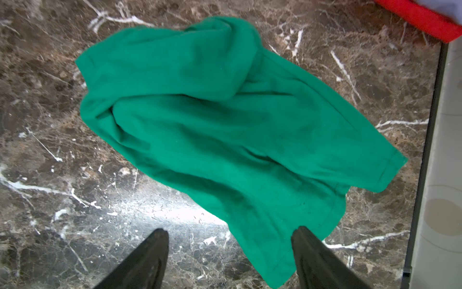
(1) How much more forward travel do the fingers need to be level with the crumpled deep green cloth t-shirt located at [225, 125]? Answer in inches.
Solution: 5.6 in.
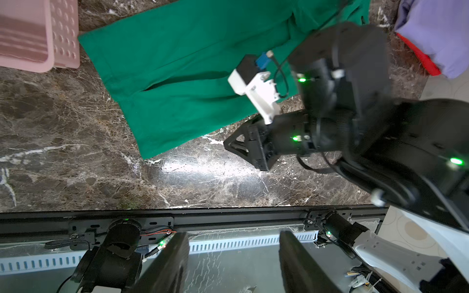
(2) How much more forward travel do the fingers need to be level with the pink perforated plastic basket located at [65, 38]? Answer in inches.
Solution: 8.1 in.
